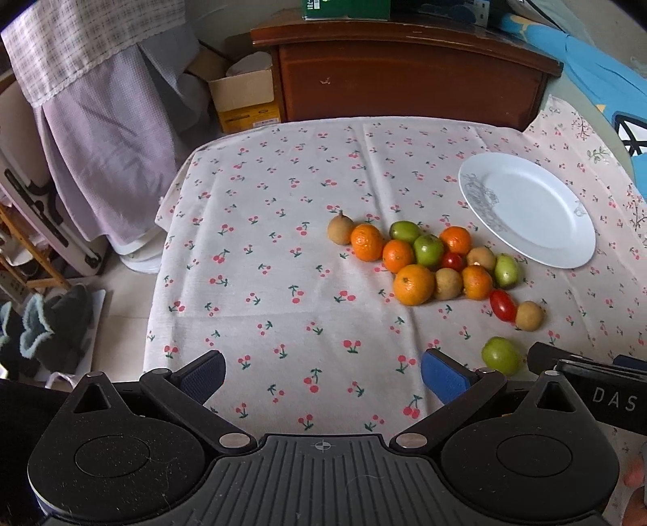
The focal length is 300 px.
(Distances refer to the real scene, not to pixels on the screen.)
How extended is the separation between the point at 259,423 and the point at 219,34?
0.877m

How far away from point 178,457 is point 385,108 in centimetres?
49.4

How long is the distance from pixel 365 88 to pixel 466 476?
0.472m

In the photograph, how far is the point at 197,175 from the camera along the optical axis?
373mm

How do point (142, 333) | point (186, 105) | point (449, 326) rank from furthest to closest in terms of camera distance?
point (142, 333), point (186, 105), point (449, 326)

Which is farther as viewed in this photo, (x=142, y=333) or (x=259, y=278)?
(x=142, y=333)

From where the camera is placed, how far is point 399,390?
0.211 meters

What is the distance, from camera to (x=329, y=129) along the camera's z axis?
41.4 centimetres

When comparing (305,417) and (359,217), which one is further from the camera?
(359,217)

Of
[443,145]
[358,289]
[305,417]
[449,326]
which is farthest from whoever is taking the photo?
[443,145]

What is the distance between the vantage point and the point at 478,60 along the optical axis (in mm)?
325

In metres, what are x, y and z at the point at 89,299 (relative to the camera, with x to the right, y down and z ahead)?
(-0.628, 0.053, 0.628)

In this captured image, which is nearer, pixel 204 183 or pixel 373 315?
pixel 373 315

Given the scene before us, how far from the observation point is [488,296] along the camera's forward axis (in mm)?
242

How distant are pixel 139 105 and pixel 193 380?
20.78 inches

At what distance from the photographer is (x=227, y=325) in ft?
0.814

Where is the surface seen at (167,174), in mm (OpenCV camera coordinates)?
(-315, -210, 519)

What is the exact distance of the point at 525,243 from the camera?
0.274m

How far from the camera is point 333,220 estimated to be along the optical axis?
282 mm

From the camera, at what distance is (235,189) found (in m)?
0.348

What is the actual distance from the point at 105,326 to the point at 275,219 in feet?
2.031

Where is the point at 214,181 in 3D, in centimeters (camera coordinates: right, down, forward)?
(-14.5, -12.9, 36.1)

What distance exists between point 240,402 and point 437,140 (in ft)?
1.390
